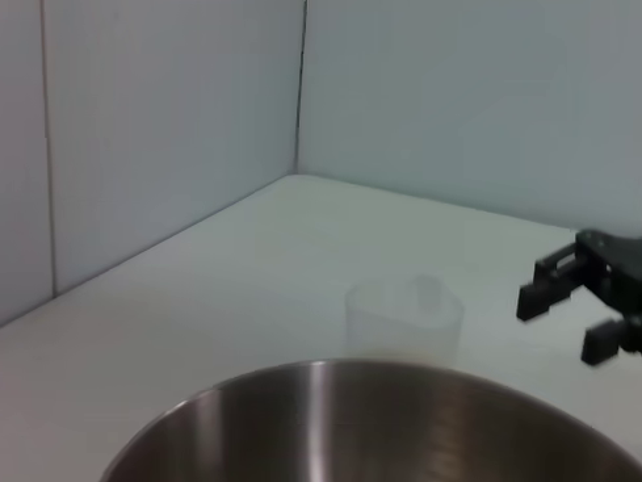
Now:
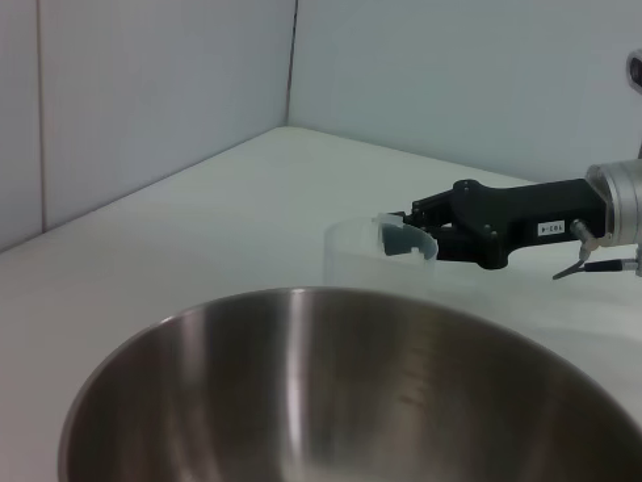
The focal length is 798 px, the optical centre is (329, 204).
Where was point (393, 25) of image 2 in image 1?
[400, 70]
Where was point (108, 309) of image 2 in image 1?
[120, 379]
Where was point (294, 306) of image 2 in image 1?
[314, 380]
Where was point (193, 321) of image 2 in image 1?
[209, 402]
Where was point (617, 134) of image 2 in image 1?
[634, 173]
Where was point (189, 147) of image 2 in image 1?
[199, 202]
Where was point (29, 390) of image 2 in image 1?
[40, 473]
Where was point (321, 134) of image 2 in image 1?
[331, 181]
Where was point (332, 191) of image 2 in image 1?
[346, 241]
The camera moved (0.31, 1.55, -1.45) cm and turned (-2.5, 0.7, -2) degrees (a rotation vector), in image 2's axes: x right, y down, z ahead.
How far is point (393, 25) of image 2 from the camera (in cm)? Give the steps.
In image 1: (400, 70)
Lens distortion: small
Without the rotation = (400, 70) rotated by (2.5, -0.7, 2) degrees = (396, 36)
Shift in y = 36 − 25 = 11 px
Pixels from centre = 36 − 204 = -168 px
Depth = (focal length × move down − pixels from centre × move ahead) ÷ shift = (798 × 1.55 − (-168) × (-1.45)) ÷ 11 = (1236.9 − 243.6) ÷ 11 = 993.3 ÷ 11 = 90.3 cm
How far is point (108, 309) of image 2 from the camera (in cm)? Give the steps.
In image 1: (120, 379)
Lens distortion: small
Without the rotation = (120, 379) rotated by (2.5, -0.7, 2) degrees = (106, 336)
Shift in y = 336 − 309 = 27 px
Pixels from centre = 336 − 204 = 132 px
Depth = (focal length × move down − pixels from centre × move ahead) ÷ shift = (798 × 1.55 − 132 × (-1.45)) ÷ 27 = (1236.9 − (-191.4)) ÷ 27 = 1428.3 ÷ 27 = 52.9 cm
